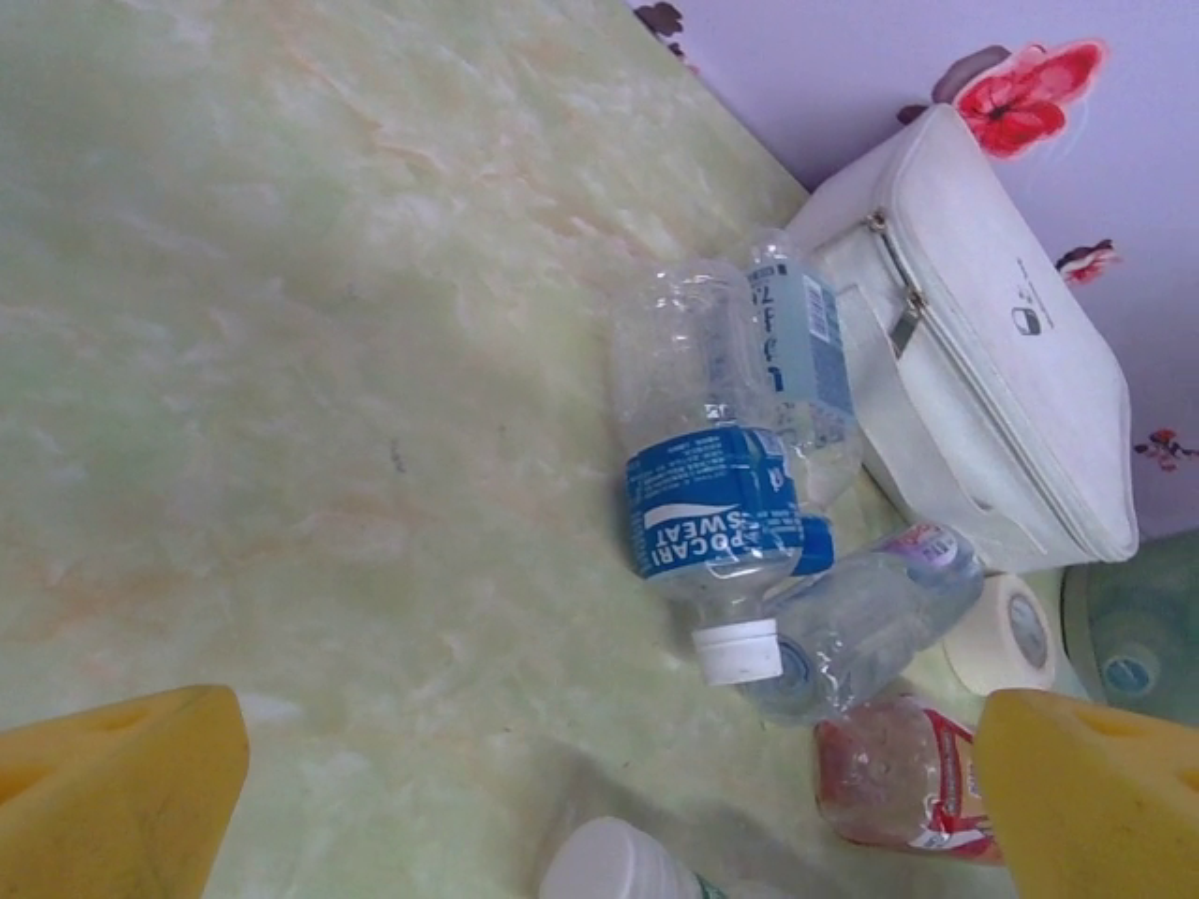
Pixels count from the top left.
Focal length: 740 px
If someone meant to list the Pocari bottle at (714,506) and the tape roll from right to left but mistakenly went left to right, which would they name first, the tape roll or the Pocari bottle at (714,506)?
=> the Pocari bottle
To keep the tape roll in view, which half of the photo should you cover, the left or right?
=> left
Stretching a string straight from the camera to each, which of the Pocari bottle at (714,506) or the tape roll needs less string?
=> the Pocari bottle
